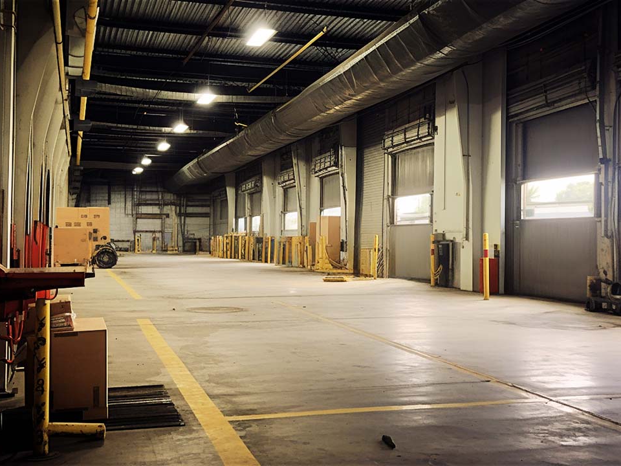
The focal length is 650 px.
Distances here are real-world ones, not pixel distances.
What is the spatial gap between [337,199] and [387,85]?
947cm

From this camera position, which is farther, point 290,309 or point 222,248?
point 222,248

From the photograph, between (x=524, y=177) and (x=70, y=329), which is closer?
(x=70, y=329)

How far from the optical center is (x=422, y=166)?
1731 cm

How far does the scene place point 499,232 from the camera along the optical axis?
13.8 meters

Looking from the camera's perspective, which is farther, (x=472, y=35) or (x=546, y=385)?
(x=472, y=35)

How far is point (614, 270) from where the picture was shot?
10.8 metres

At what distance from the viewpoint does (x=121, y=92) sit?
2038cm

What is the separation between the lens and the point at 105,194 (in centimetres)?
4708

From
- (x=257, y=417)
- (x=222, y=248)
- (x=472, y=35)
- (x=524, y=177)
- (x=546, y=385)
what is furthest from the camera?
(x=222, y=248)

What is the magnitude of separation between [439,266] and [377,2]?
6285 mm

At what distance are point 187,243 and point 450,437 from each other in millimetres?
45483

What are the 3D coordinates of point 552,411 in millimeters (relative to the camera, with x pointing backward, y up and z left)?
(-4532, -1271, -1721)

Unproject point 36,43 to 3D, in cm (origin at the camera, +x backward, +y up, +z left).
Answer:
(-733, 211, 306)

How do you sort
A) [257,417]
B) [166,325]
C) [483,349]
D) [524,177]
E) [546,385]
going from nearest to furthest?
[257,417] → [546,385] → [483,349] → [166,325] → [524,177]

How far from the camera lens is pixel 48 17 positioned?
733 cm

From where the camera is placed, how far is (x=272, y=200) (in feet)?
102

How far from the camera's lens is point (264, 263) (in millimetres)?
29154

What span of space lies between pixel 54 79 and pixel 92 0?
4.82 feet

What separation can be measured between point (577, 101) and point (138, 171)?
35.2 m

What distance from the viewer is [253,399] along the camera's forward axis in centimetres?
496

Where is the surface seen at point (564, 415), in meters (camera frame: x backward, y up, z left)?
(-4.42, -1.27, -1.76)

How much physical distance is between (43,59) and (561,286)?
9885mm
